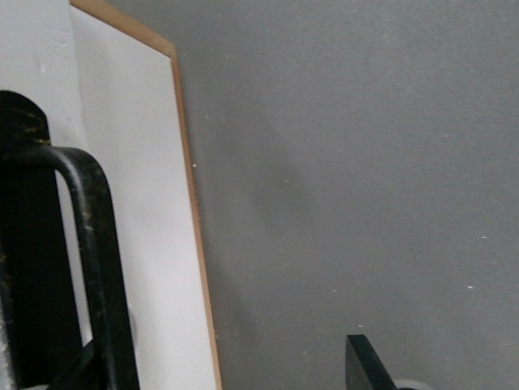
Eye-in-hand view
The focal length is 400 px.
The off-center distance of the black bar handle near <96, 270> from the gripper centerline is 0.039 m to the left.
From the wrist cam's viewpoint, getting the tool on the black bar handle near <96, 270> means going up.
